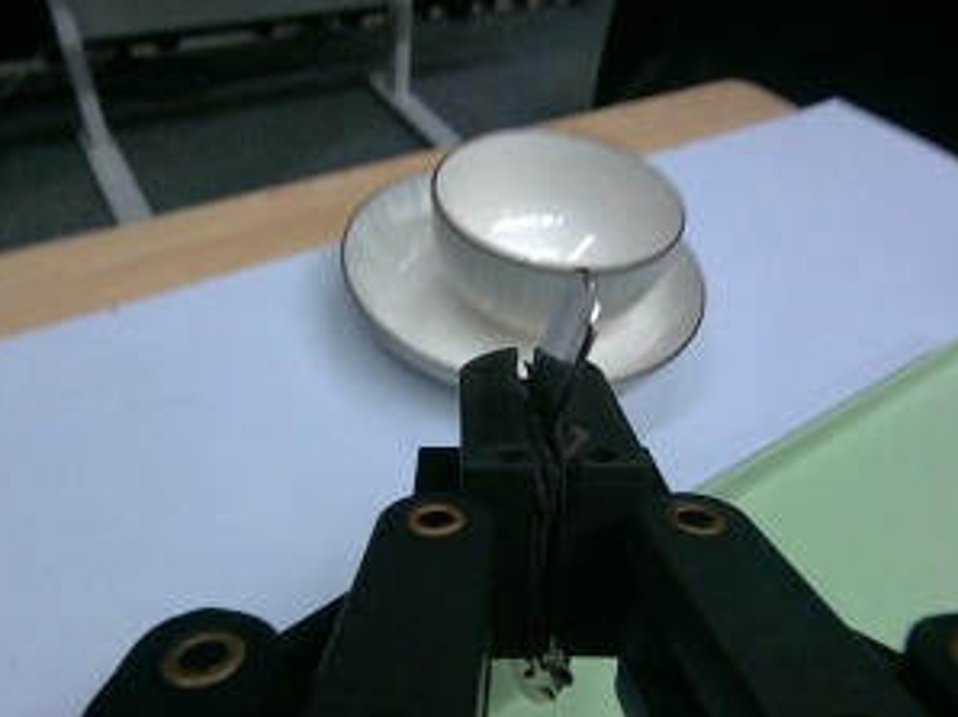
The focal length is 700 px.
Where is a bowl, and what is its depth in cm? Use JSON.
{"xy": [551, 204], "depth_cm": 35.9}
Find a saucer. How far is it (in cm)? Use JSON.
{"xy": [438, 332], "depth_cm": 34.3}
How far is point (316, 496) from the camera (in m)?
0.281
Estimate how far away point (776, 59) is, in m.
1.294
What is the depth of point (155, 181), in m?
1.507
